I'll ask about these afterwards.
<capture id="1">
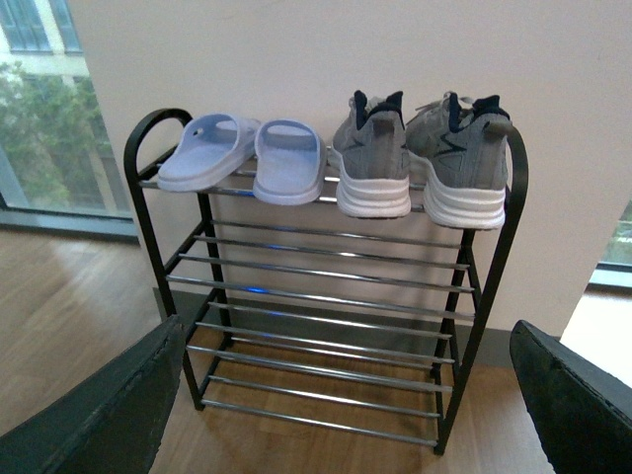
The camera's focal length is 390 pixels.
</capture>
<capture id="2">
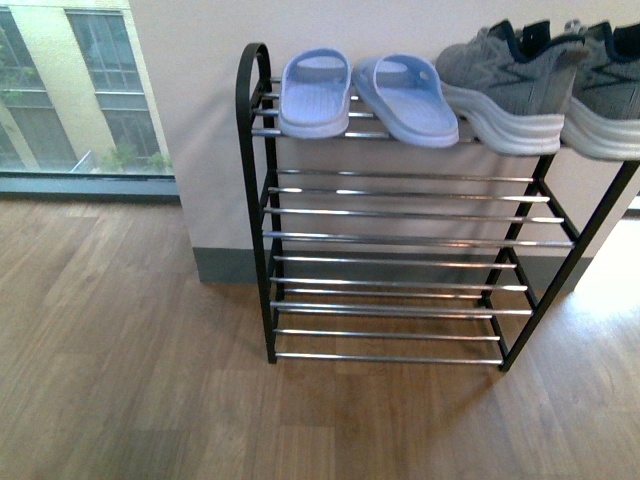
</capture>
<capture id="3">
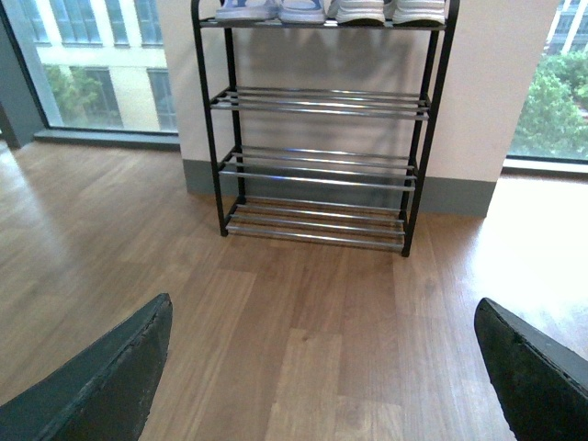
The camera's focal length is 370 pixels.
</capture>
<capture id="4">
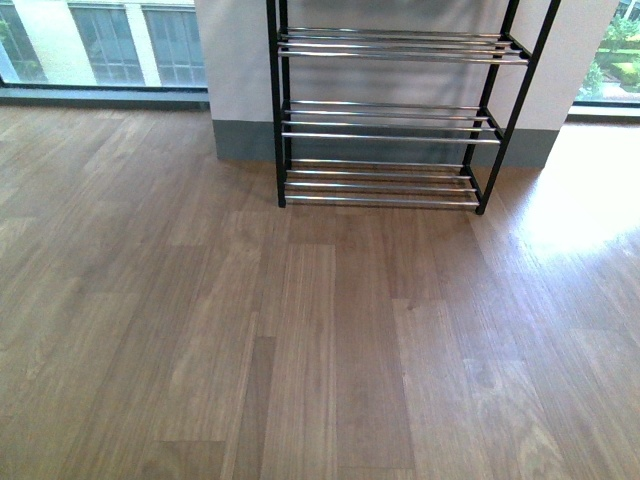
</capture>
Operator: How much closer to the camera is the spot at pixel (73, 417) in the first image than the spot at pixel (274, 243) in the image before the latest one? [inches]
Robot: 36.5 in
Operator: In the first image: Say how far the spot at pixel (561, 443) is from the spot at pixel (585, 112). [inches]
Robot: roughly 23.2 in
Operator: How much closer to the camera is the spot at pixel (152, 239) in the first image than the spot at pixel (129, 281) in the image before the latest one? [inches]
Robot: 11.8 in
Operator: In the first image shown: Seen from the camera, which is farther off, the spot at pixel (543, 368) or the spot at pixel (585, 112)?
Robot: the spot at pixel (585, 112)
